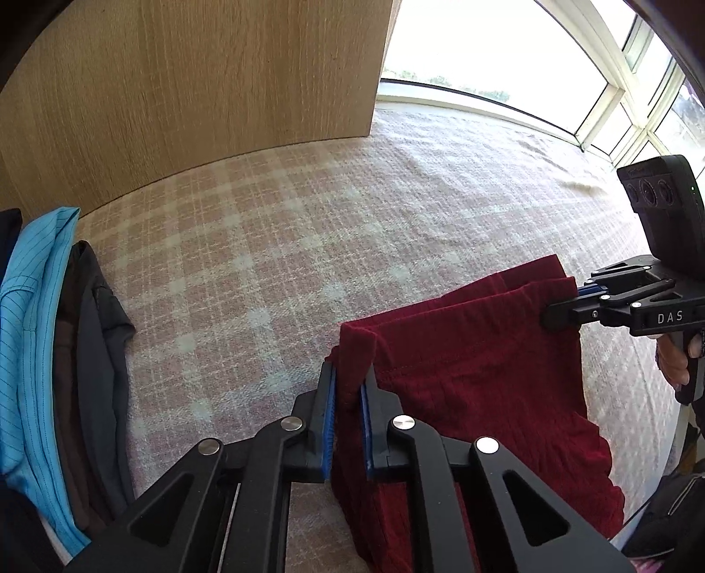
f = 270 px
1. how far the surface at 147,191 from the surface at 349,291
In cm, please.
around 22.1 cm
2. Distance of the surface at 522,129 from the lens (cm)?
around 40.7 cm
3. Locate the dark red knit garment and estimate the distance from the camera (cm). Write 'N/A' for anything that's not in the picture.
476,375, 13.9 cm
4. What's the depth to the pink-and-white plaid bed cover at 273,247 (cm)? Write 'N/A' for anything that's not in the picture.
around 18.4 cm
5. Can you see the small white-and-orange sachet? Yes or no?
no
